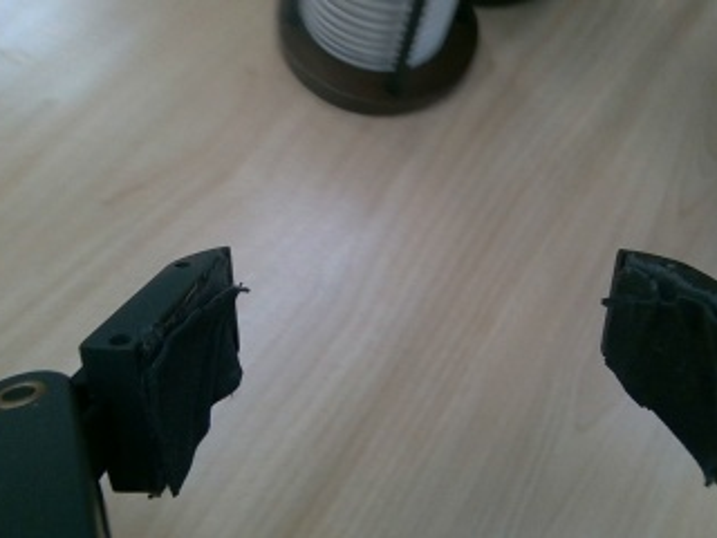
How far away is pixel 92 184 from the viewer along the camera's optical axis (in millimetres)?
219

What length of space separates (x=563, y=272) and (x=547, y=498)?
10.0 centimetres

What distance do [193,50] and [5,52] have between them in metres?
0.088

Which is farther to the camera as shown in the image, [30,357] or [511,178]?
[511,178]

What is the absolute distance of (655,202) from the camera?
0.807 ft

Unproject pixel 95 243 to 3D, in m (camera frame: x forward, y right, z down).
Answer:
(0.211, -0.113, -0.011)

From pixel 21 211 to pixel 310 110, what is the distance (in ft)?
0.448

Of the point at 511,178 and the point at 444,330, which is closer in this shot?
the point at 444,330

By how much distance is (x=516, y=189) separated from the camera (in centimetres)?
24.0

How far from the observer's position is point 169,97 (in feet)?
0.783

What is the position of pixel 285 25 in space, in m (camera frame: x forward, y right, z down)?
(0.245, -0.037, -0.122)

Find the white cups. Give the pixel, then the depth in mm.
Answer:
(377, 25), 214 mm

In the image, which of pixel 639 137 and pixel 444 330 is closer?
pixel 444 330

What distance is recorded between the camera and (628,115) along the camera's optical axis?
26.3 cm

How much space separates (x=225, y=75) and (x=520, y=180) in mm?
158

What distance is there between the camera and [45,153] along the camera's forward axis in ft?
0.730

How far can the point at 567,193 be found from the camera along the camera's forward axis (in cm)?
24.3

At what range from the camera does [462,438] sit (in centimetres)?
19.8
